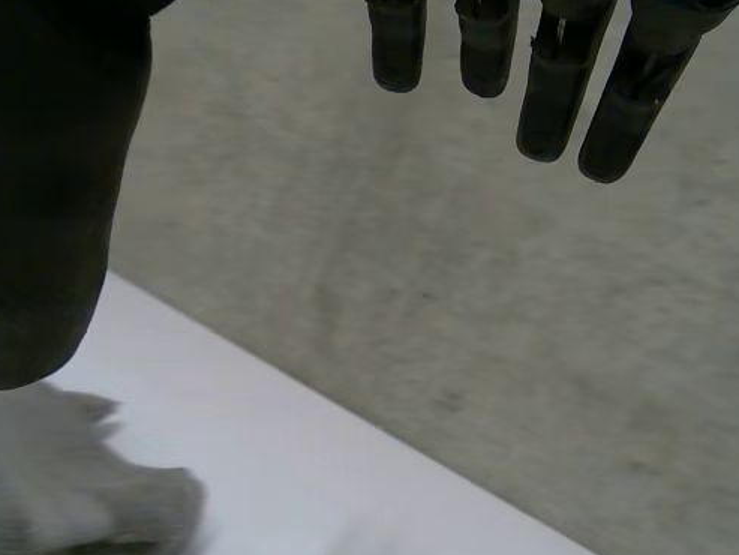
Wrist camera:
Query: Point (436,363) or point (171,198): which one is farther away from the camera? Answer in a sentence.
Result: I'd go with point (171,198).
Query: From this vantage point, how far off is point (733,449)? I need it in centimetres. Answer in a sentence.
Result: I'd estimate 56.0 cm.
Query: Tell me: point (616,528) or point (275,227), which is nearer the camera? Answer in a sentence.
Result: That's point (616,528).
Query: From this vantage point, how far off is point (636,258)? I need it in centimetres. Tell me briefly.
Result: Maybe 57.9 cm.
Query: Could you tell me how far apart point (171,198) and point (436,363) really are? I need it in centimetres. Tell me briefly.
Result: About 39.9 cm apart.
